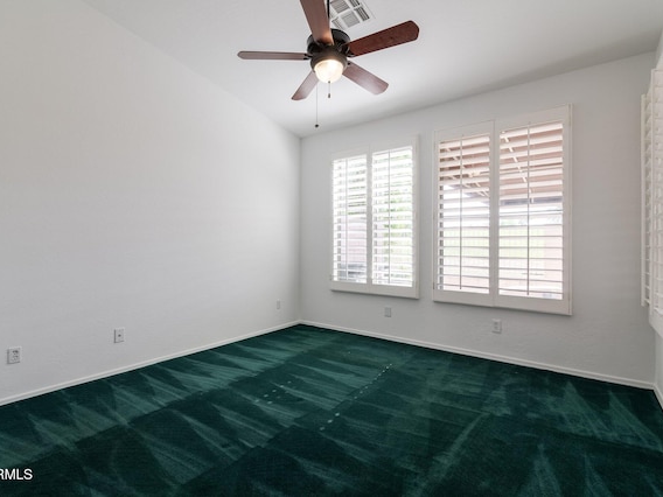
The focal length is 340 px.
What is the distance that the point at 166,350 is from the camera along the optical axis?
3.48m

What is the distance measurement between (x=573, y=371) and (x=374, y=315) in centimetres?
215

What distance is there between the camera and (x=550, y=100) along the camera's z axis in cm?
341

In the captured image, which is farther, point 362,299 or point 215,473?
point 362,299

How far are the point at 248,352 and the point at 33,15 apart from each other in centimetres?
347

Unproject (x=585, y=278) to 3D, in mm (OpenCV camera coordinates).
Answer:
(2336, 275, 3234)

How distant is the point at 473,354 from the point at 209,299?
3008mm

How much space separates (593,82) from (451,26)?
1539mm

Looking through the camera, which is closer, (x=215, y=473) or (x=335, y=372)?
(x=215, y=473)

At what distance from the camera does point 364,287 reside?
4608mm

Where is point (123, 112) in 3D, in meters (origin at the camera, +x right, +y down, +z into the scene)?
(-1.93, -1.26, 3.12)

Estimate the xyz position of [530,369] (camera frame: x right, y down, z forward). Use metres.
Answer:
(1.94, 1.18, 3.42)

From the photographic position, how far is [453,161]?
12.8 ft

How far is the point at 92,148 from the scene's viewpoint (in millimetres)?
2905

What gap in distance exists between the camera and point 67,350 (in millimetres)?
2744

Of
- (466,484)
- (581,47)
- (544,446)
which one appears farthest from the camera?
(581,47)

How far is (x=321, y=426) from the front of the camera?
2.27 meters

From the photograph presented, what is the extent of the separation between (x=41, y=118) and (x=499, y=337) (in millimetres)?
4579

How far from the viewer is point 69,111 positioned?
2760mm

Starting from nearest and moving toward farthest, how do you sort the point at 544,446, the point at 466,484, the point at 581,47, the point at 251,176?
1. the point at 466,484
2. the point at 544,446
3. the point at 581,47
4. the point at 251,176

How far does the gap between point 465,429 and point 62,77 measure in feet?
13.1

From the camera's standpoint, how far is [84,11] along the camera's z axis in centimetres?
280
